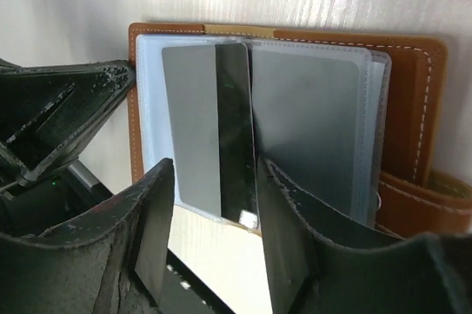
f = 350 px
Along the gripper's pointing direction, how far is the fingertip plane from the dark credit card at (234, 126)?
14 mm.
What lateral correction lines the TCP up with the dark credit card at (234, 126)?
7 mm right.
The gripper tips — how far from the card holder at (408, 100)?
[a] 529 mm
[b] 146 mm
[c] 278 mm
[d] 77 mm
[d]
